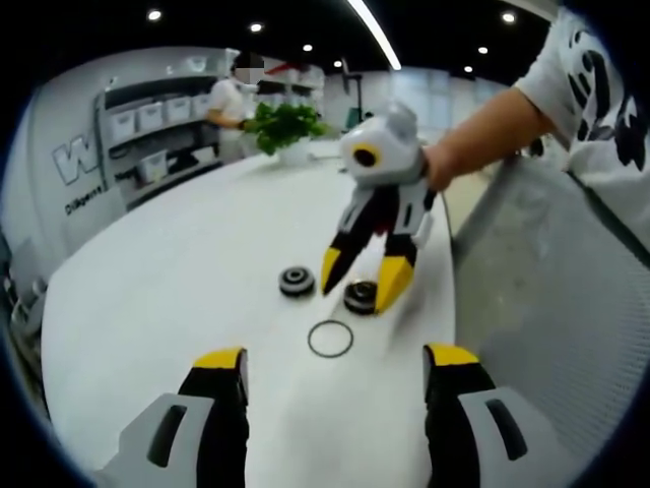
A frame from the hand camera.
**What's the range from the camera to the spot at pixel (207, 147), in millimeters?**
2148 millimeters

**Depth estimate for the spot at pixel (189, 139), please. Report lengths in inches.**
81.4 inches

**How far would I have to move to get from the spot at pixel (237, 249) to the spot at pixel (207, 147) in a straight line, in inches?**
102.7 inches

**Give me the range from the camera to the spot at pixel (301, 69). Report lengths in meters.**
3.159 meters

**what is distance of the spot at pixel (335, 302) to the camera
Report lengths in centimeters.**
23.9 centimeters

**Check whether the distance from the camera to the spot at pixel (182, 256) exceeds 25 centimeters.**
Yes

